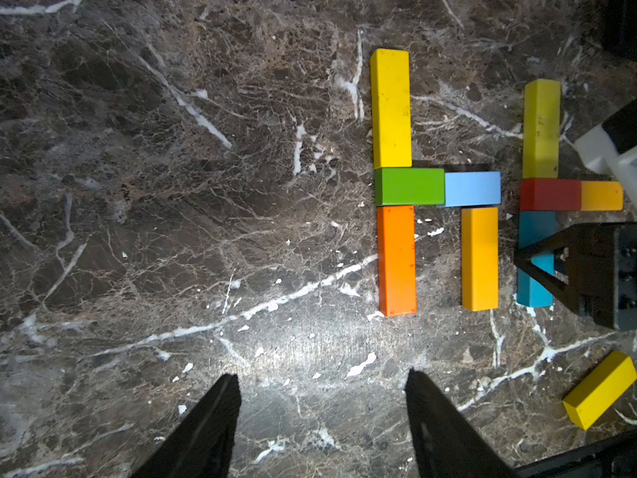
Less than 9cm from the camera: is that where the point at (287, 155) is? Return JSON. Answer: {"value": false}
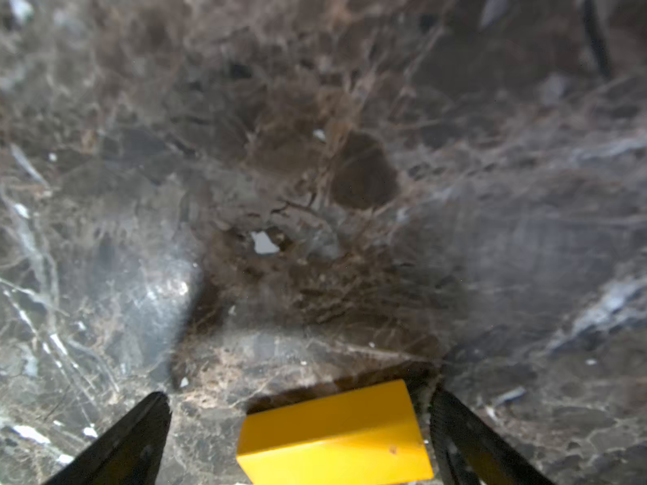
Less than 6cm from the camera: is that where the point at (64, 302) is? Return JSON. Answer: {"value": false}
